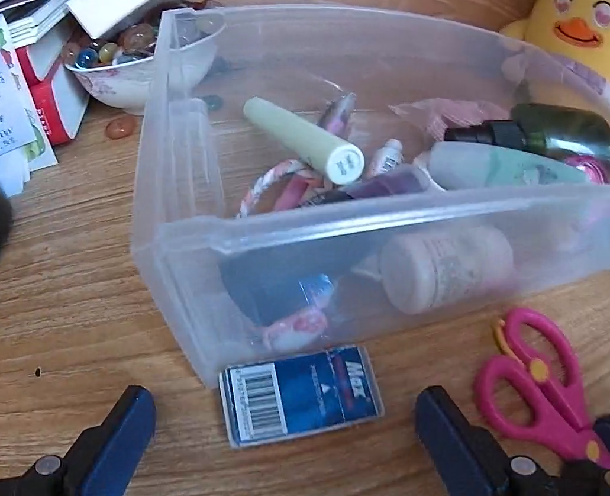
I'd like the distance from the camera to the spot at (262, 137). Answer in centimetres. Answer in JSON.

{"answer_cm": 20.1}

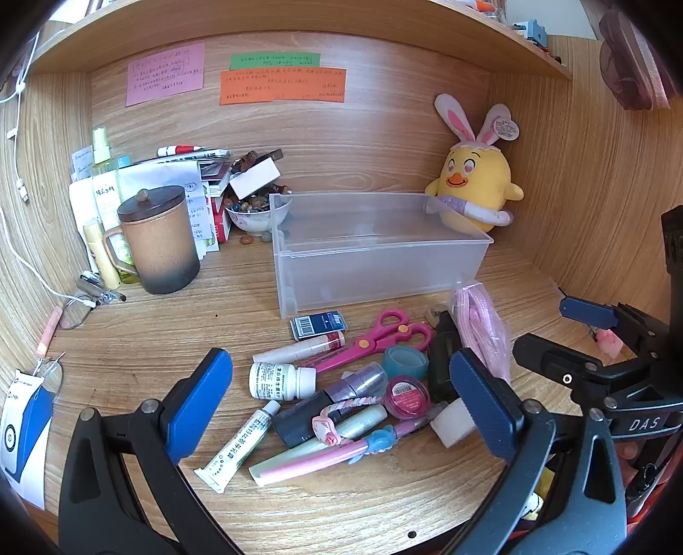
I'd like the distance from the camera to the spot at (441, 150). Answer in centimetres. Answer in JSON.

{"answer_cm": 47.3}

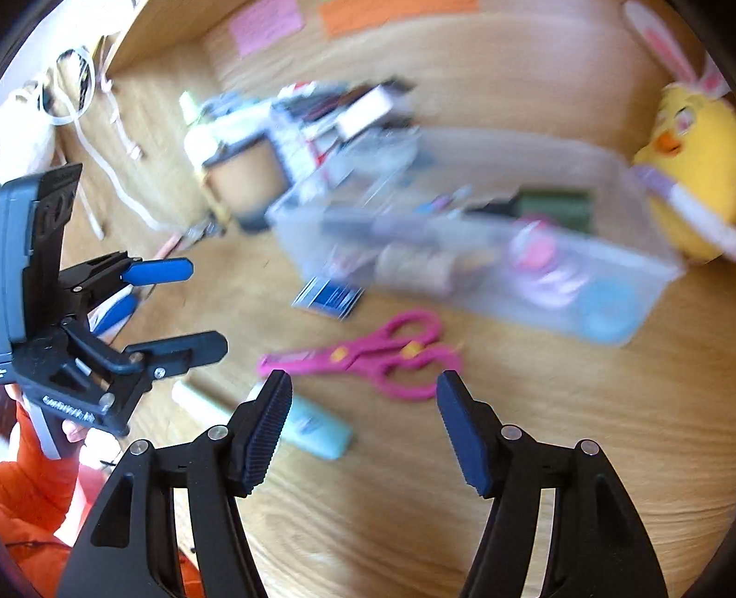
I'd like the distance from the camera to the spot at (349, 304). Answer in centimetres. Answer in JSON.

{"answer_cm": 20.7}

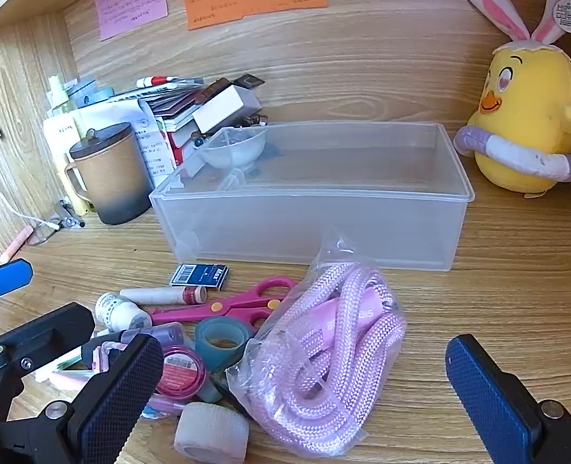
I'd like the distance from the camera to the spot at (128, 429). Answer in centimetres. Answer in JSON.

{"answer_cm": 7.6}

